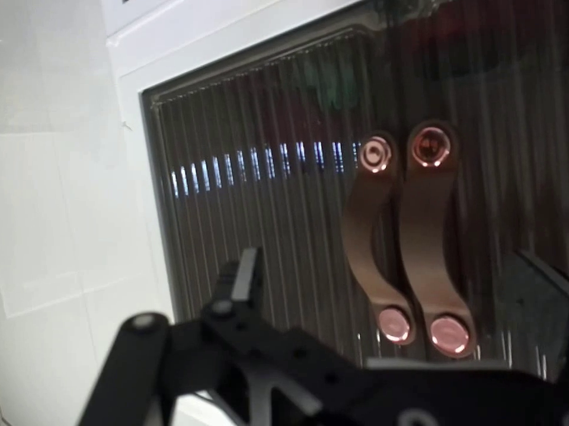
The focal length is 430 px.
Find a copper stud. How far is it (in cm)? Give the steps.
Location: (375, 149)
Edges: (364, 167), (388, 143)
Size in the image = √((388 − 364)² + (167 − 143)²) = 34 px
Physical size ≈ 1.4 cm
Depth = focal length × physical size ÷ size in the image = 430 × 1.4 ÷ 34 = 17.7 cm
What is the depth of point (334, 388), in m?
0.082
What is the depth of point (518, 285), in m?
0.149
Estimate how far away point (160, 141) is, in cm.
29.5
